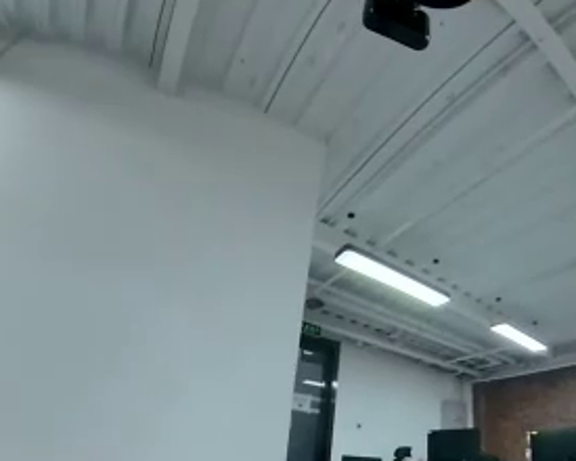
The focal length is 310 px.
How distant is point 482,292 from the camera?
3.028 meters

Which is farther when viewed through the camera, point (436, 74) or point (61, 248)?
point (436, 74)

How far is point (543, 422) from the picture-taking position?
3170 millimetres

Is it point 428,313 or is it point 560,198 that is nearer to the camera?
point 560,198

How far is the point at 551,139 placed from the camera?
1630 mm

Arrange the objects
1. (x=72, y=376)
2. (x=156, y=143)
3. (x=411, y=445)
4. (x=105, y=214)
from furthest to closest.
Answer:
(x=411, y=445)
(x=156, y=143)
(x=105, y=214)
(x=72, y=376)

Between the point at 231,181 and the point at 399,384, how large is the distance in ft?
12.967

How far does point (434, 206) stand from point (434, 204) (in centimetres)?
1.5

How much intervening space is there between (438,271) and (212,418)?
2.647 m

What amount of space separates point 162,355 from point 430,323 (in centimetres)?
359.4

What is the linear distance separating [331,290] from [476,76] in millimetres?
2268

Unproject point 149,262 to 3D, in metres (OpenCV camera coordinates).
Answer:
(-0.514, 0.100, 1.160)

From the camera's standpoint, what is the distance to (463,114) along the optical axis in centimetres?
171.4

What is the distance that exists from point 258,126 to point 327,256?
1491 mm

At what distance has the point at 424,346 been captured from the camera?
4.115 meters

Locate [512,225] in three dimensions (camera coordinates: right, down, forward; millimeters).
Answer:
(1750, -151, 2233)

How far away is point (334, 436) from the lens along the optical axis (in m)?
3.310

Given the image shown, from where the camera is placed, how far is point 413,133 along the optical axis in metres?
1.894

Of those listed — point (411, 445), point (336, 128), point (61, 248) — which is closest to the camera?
point (61, 248)

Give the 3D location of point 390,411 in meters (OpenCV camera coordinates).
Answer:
(1.440, 2.468, 3.735)

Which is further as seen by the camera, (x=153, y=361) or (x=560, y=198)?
(x=560, y=198)

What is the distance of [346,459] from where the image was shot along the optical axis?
9.743ft

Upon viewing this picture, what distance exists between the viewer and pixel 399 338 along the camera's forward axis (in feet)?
13.506
